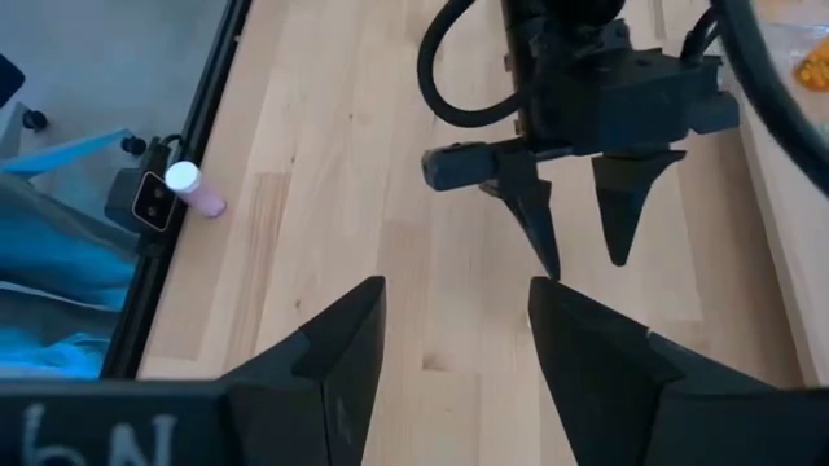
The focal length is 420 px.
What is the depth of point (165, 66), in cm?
155.9
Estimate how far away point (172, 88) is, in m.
1.52
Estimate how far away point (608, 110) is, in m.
0.19
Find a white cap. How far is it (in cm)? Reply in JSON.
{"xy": [183, 176], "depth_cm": 34.3}
